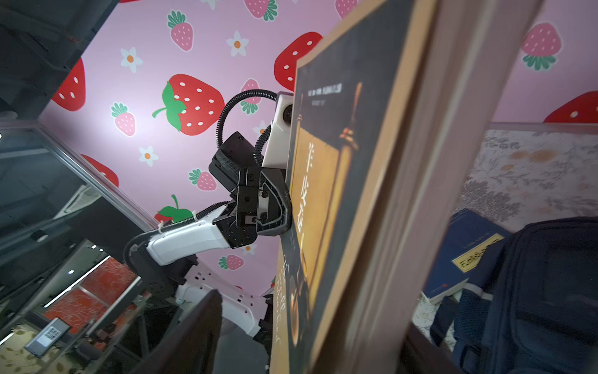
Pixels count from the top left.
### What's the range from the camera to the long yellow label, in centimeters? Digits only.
38.6

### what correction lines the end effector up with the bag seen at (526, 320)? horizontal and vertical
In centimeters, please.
right: 28.4 and down: 16.8

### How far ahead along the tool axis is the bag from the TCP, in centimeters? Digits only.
9.2

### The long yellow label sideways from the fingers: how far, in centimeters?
right: 32.3

